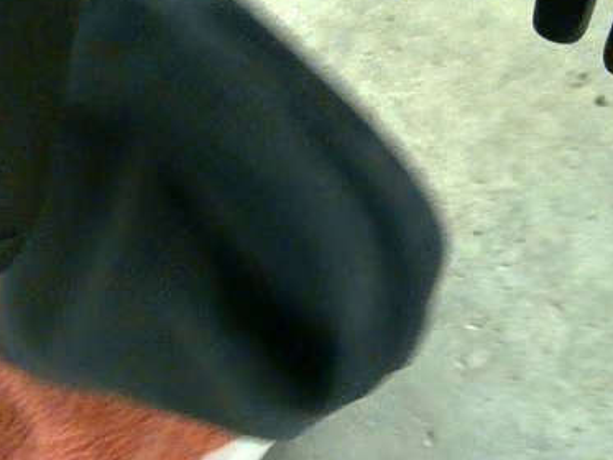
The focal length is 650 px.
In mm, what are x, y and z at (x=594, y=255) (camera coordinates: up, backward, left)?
(-21, -508, -233)

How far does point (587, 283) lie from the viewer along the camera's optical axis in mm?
514

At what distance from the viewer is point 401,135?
54.4 cm

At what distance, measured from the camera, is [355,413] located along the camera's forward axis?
612mm

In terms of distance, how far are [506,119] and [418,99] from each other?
0.075 metres

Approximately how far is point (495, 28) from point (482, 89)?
48 mm

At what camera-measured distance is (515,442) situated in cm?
56.3

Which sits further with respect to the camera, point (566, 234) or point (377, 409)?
point (377, 409)

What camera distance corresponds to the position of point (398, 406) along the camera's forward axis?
59.6 centimetres

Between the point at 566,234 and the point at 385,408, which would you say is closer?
the point at 566,234

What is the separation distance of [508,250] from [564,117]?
0.117 metres

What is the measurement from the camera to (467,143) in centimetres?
52.6

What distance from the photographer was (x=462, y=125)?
524 mm

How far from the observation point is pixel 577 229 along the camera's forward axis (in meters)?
0.508

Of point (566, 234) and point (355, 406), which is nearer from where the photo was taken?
point (566, 234)

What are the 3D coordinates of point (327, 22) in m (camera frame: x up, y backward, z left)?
(0.176, -0.546, -0.019)

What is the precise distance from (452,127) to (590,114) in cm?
10.9
